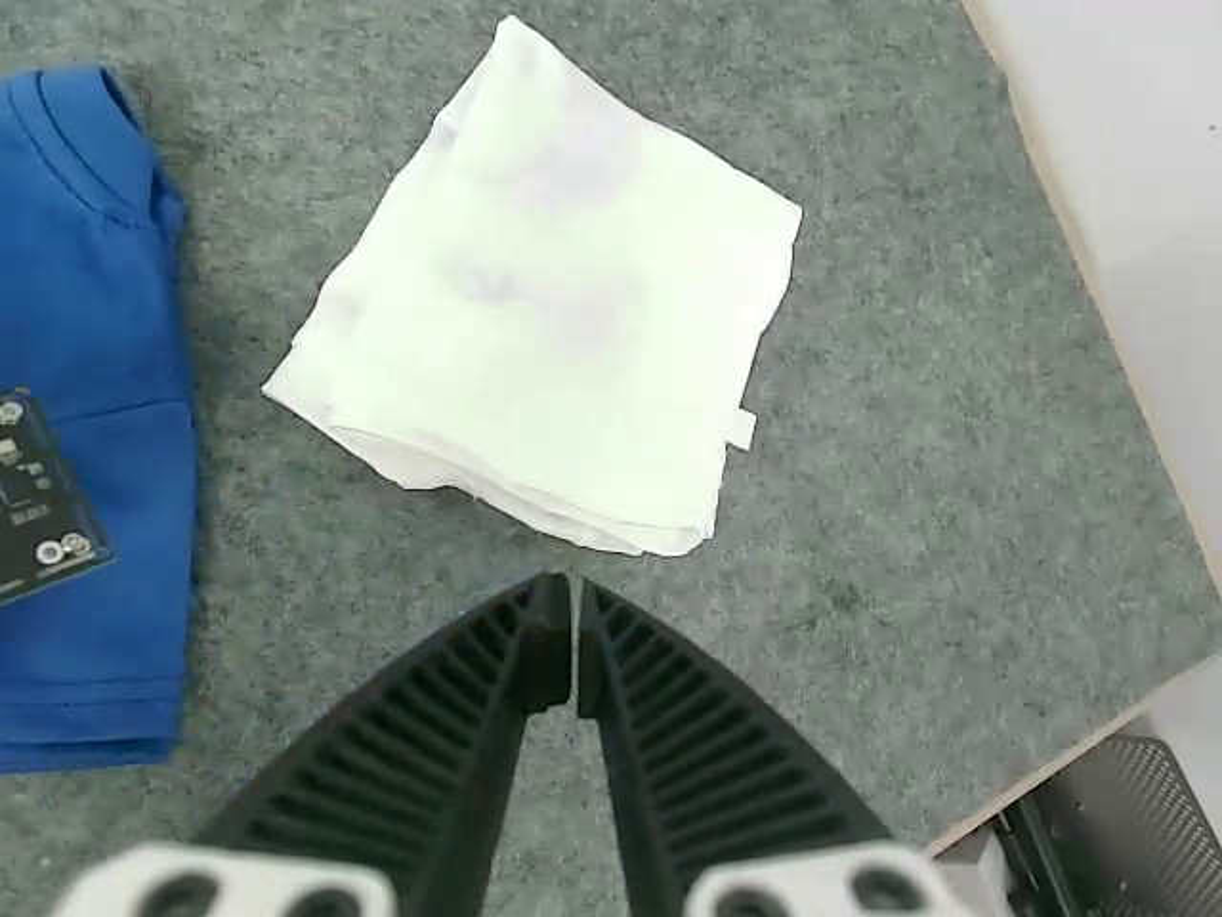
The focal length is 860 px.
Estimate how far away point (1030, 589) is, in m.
0.379
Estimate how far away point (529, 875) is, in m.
0.285
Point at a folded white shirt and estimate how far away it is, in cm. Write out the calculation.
Position in the image: (554, 304)
Endpoints: (381, 201), (748, 446)
Size in the image = sqrt((748 - 381)^2 + (446 - 201)^2) = 441 px
Physical size: about 15.9 cm
Depth = focal length * physical size / size in the image = 860 * 15.9 / 441 = 31.0 cm
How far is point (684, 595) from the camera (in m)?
0.327
